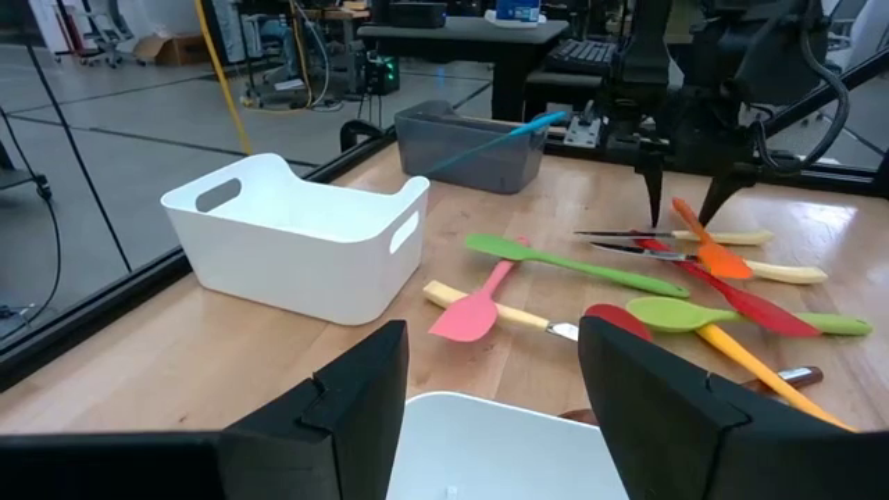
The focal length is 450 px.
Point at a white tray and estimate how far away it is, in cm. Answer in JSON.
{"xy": [300, 245], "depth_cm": 30.2}
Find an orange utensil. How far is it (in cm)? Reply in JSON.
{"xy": [724, 263], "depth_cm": 40.6}
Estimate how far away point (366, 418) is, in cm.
7.2
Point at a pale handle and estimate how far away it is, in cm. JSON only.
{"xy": [439, 293], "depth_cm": 36.0}
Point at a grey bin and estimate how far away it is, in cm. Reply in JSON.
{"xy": [439, 134], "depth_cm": 57.0}
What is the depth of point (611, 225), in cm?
50.4
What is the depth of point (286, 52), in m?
3.778
